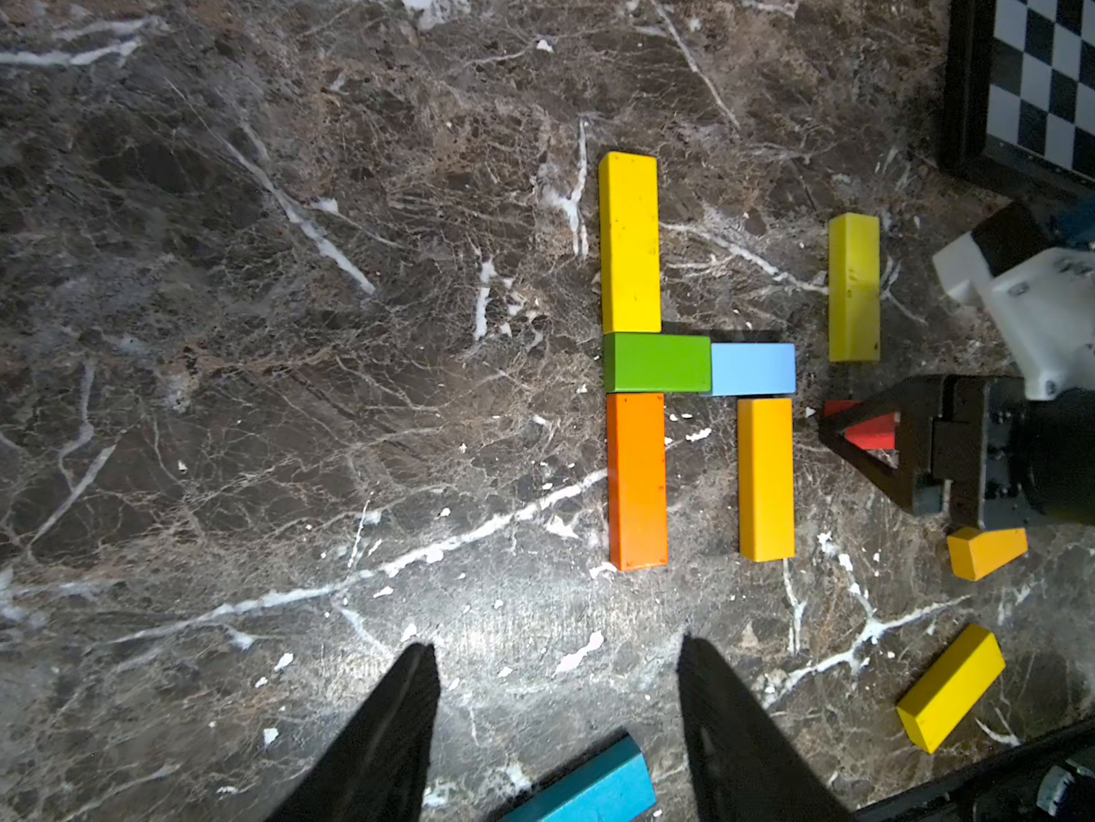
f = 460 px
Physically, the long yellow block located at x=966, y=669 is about 9.5 centimetres in length.
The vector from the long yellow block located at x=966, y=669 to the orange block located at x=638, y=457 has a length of 29.7 centimetres.
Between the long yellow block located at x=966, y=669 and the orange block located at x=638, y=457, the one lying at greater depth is the long yellow block.
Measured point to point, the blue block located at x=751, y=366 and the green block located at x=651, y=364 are 6.7 centimetres apart.
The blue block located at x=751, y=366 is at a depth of 27.1 centimetres.
